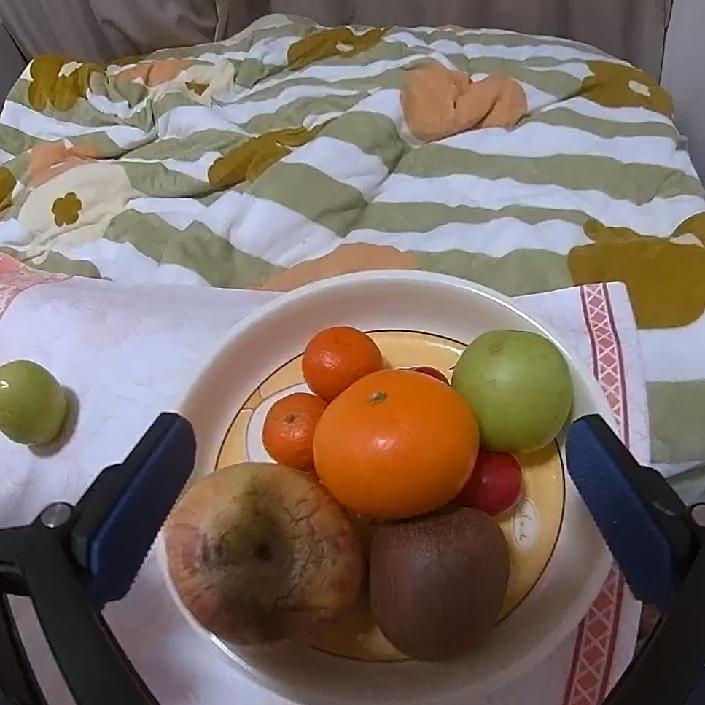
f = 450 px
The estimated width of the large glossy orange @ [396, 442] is 56mm.
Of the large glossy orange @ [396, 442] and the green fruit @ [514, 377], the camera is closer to the large glossy orange.
